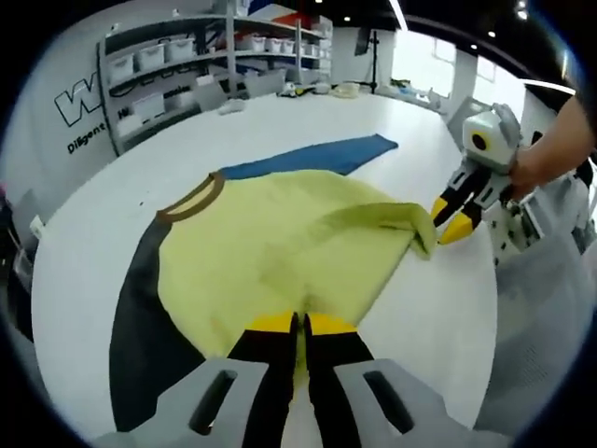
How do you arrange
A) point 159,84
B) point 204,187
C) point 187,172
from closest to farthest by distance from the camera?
point 204,187 < point 187,172 < point 159,84

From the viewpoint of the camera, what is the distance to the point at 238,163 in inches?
14.70

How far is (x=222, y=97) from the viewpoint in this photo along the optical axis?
175.7cm

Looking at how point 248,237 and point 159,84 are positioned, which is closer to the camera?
point 248,237

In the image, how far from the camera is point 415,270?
0.655 feet

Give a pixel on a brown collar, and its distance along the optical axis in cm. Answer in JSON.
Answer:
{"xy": [192, 198], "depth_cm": 28.7}

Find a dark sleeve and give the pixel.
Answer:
[140,317]

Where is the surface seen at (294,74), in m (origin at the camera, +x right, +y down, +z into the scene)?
(-0.143, -2.643, 2.782)

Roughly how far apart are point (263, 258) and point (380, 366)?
17.0cm

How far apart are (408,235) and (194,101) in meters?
2.34

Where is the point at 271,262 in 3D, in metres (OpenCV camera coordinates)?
(-0.032, 0.041, 0.202)

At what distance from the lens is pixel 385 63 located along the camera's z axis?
3.59 metres

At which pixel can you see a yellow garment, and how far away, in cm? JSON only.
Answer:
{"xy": [279, 243], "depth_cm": 22.3}

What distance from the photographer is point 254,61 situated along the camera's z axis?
2.52 metres

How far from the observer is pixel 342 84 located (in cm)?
139.0

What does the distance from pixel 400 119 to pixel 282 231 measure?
2.807ft

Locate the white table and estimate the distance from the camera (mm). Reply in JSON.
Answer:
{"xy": [438, 308], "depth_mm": 162}

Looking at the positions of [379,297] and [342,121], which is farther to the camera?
[342,121]

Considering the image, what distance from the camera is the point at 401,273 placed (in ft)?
0.65

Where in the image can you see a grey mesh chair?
[550,280]

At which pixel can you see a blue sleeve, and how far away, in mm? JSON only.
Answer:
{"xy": [317, 157], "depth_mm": 386}

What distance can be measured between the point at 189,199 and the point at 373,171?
335 mm

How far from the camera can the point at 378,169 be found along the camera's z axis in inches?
14.29
